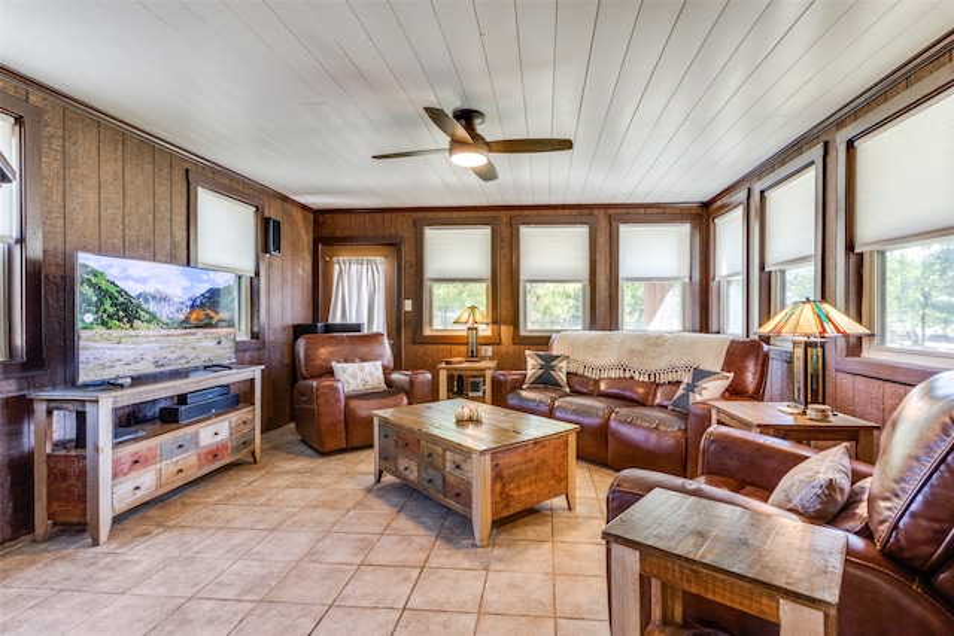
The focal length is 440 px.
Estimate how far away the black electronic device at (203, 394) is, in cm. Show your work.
Edges: (176, 401), (230, 388)
Physical size ~ 37.5 cm
Size in pixels = sqrt((230 - 176)**2 + (401 - 388)**2) = 56 px
Depth = focal length * physical size / size in pixels = 440 * 37.5 / 56 = 294.6 cm
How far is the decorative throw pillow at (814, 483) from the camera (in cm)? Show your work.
Edges: (773, 489), (850, 489)
Physical size ~ 23.8 cm
Size in pixels = 850 - 773 = 77 px
Depth = focal length * physical size / size in pixels = 440 * 23.8 / 77 = 136.0 cm
